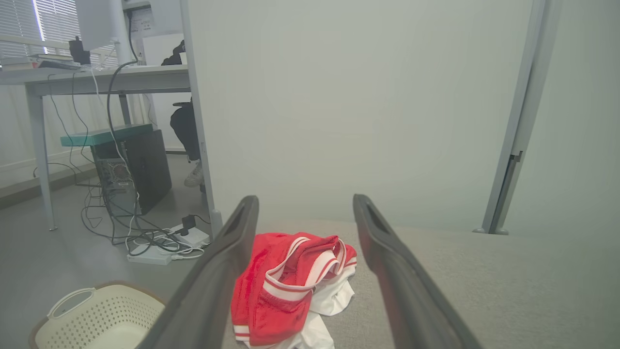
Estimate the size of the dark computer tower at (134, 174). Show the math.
True size ≈ 46.1 cm
Edge pixels: (126, 139), (143, 214)
Apparent size = √((143 − 126)² + (214 − 139)²) = 77 px
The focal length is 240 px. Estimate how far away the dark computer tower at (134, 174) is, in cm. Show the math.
Distance from the camera = focal length × true size ÷ apparent size = 240 × 46.1 ÷ 77 = 143.7 cm
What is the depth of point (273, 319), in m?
0.265
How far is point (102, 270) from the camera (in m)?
0.985
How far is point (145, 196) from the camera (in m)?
1.497
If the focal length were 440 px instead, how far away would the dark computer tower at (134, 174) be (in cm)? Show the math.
Distance from the camera = focal length × true size ÷ apparent size = 440 × 46.1 ÷ 77 = 263.4 cm
